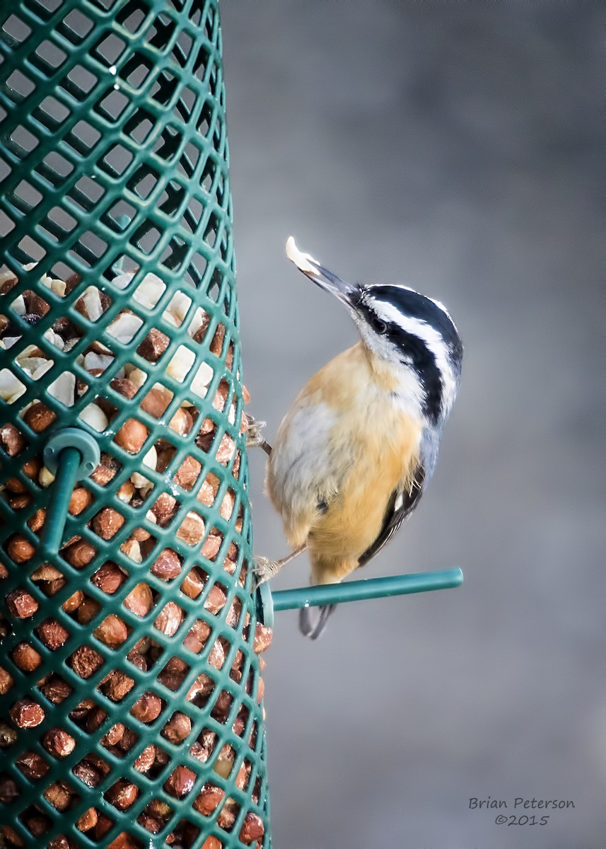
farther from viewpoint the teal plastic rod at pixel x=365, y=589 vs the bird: The bird
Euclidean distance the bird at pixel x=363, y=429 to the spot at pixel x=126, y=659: 0.109 m
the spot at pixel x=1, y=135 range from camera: 0.273 m
